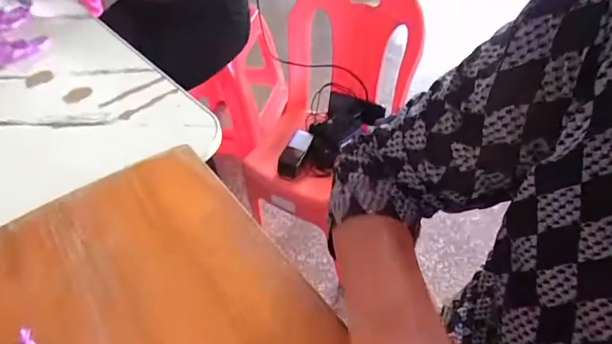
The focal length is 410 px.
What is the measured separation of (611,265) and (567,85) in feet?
0.33

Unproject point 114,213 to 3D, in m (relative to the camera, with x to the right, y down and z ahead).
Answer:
(-0.176, 0.038, 0.374)

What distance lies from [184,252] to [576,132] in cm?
29.5

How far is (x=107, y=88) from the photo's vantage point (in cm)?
60.6

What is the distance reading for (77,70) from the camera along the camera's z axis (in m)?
0.66

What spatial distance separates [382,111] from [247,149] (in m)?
0.54

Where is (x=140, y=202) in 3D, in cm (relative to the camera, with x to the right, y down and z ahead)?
(-15.5, 2.9, 38.1)

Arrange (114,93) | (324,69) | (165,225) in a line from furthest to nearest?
(324,69) → (114,93) → (165,225)

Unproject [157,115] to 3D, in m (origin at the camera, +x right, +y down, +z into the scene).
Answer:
(-0.199, -0.076, 0.543)

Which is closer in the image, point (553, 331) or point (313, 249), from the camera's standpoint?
point (553, 331)

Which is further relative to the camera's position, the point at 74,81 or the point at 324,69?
the point at 324,69

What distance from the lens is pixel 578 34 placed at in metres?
0.20

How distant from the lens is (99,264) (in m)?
0.34

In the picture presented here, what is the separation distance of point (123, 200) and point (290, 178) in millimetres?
623

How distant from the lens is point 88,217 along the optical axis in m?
0.37

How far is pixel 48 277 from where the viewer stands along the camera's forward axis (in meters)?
0.34

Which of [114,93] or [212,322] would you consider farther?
[114,93]

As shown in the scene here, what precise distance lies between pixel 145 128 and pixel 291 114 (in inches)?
26.44

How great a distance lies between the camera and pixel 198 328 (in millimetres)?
304

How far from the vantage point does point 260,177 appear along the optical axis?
1.01 meters

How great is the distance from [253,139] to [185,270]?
1064 millimetres

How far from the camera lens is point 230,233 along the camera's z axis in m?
0.36

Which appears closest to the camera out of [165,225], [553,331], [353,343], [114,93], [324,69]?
[353,343]
